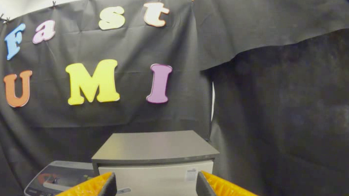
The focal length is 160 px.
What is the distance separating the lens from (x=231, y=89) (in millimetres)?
910

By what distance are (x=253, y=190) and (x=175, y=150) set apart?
0.60 metres

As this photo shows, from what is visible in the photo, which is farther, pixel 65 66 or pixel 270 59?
pixel 65 66

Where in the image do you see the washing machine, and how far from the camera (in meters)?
(59, 181), 0.493 meters

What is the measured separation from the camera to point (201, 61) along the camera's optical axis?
113.2 centimetres

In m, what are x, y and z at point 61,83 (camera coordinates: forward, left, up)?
(0.894, 0.780, 0.135)

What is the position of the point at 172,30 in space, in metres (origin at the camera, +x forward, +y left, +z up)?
(1.156, 0.006, 0.620)

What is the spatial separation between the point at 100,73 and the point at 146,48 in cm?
38.8

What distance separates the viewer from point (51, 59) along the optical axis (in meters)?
0.87

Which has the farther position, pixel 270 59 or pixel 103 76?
pixel 103 76

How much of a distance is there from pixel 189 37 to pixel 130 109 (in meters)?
0.80

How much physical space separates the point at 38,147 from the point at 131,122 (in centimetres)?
81.4

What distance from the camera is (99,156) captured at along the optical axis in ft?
1.41

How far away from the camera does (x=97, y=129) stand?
96.1 centimetres

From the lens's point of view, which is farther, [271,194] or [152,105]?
[152,105]

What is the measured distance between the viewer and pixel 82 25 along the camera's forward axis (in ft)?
3.10

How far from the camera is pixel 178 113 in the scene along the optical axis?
1.13m

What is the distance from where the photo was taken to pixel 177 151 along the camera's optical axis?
0.49m

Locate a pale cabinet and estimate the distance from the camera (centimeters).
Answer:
[156,189], 43.6 centimeters
